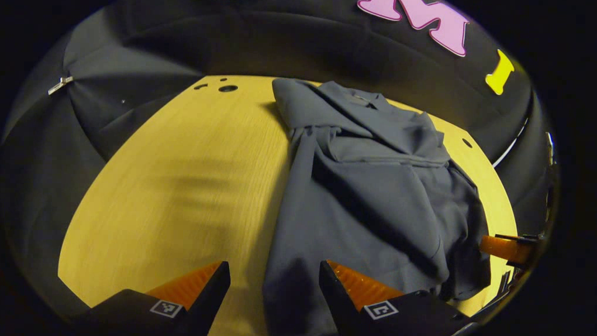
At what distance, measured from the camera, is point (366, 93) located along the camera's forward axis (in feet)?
1.659

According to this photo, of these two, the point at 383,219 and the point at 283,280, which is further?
the point at 383,219

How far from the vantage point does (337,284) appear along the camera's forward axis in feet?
0.321

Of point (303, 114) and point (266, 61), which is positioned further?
point (266, 61)

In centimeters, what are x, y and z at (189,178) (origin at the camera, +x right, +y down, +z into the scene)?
(-14.5, 1.4, 22.0)

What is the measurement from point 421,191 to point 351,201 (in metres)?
0.100

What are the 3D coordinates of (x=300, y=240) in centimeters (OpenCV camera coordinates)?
(0.3, 8.5, 18.2)

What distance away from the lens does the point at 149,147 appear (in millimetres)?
255

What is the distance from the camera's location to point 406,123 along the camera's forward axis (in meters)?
0.388

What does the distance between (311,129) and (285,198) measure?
143mm

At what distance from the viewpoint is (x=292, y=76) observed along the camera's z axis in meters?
0.524

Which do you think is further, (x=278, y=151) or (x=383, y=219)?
(x=278, y=151)

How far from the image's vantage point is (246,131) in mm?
309

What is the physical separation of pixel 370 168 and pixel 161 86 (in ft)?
2.205

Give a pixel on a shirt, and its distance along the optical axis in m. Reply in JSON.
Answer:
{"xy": [370, 202], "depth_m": 0.207}

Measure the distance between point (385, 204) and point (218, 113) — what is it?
353 millimetres

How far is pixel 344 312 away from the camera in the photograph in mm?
72

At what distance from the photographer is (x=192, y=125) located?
31.3 centimetres
